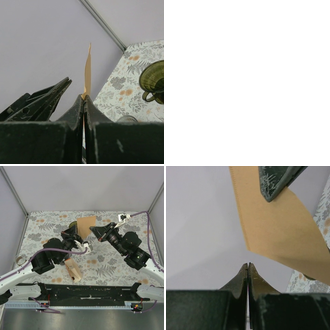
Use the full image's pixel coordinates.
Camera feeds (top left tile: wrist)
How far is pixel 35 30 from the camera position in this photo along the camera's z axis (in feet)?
2.282

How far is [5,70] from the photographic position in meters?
0.655

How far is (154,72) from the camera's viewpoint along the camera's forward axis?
390mm

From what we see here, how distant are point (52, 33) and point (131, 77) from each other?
49.5 centimetres

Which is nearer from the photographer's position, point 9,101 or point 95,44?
point 9,101

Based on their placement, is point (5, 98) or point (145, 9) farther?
point (5, 98)

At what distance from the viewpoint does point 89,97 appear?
0.136 meters

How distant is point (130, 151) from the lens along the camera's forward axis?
0.096 feet

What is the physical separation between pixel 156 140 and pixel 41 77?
2.459 ft

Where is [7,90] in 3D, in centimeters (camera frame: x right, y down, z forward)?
(-36.8, 4.2, 67.3)

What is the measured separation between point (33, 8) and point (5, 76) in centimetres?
36.9

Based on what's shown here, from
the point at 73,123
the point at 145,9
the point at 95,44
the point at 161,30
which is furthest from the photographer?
the point at 95,44

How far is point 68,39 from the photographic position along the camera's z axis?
2.568 ft

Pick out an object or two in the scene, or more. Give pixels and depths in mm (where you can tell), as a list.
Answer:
- coffee filter [87,73]
- dripper [161,80]: 391 mm

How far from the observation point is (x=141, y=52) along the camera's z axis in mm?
778

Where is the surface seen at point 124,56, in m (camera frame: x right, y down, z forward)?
(0.283, -0.169, 0.881)

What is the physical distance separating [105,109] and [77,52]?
37.4 centimetres

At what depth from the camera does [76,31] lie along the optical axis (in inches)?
31.50
